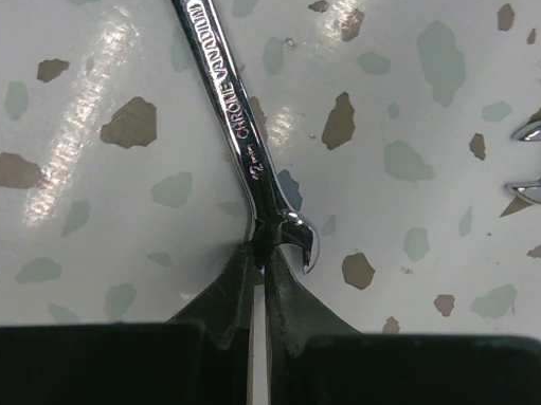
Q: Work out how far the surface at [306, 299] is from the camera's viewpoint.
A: 9.4 cm.
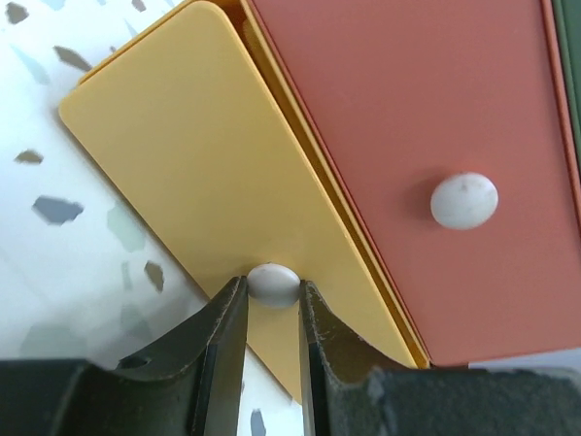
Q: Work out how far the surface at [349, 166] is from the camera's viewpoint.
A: 13.1 cm.
